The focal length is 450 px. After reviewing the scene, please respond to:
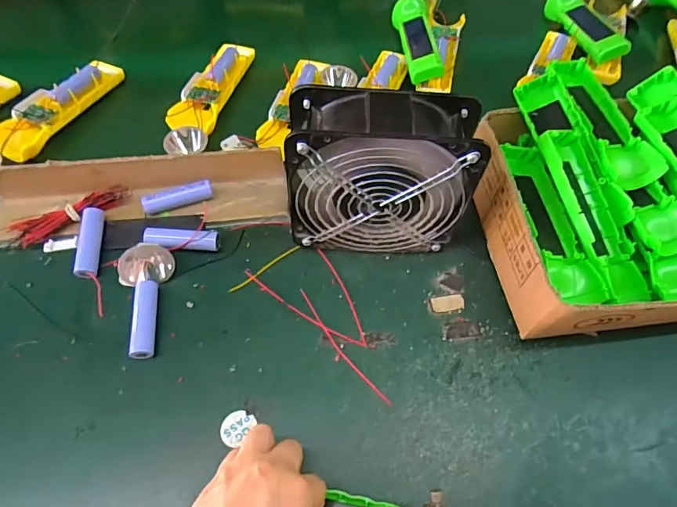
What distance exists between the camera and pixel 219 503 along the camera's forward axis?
247 mm

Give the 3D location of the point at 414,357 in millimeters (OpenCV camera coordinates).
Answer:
(66, 90, 384)

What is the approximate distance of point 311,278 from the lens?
16.59 inches

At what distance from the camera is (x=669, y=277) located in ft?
1.233

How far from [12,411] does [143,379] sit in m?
0.094

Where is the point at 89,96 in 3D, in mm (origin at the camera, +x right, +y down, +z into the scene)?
(-288, -182, 533)

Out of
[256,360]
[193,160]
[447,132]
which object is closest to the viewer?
[447,132]

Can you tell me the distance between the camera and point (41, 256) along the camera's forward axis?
0.426 meters

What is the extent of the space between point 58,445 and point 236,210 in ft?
0.790

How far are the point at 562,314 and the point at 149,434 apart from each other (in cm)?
32.8

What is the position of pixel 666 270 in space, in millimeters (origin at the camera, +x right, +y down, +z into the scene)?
(287, 15, 379)

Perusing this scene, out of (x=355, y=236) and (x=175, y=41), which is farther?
(x=175, y=41)

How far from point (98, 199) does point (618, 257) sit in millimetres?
477

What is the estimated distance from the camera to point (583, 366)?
0.381 meters

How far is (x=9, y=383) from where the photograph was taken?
36.7 centimetres

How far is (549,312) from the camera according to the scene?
336 mm

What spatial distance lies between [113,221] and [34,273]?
7.9 centimetres

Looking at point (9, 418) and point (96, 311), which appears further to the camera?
point (96, 311)

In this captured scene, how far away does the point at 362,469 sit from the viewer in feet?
1.117

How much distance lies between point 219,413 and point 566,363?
296 mm

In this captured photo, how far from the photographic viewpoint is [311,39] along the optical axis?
852mm

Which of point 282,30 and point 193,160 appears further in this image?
point 282,30

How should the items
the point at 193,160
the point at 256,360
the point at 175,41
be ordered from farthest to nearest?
the point at 175,41
the point at 193,160
the point at 256,360
